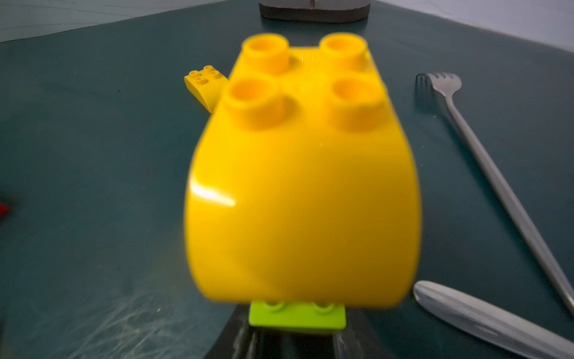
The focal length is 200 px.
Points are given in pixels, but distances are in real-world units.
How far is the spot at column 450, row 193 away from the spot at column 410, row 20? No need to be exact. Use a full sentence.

The distance separating the spot at column 450, row 193 and the spot at column 410, row 20 is roughly 37 centimetres.

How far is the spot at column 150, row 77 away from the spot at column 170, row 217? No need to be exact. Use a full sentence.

The distance separating the spot at column 150, row 77 and the spot at column 170, row 217 is roughly 21 centimetres.

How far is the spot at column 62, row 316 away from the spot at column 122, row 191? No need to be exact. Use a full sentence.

The distance separating the spot at column 62, row 316 and the spot at column 122, row 191 is roughly 7 centimetres.

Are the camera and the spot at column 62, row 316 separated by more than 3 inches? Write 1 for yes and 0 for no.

1

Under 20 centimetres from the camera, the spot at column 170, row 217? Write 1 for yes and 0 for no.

1

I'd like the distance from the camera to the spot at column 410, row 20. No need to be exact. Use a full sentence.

The spot at column 410, row 20 is at a depth of 37 centimetres.

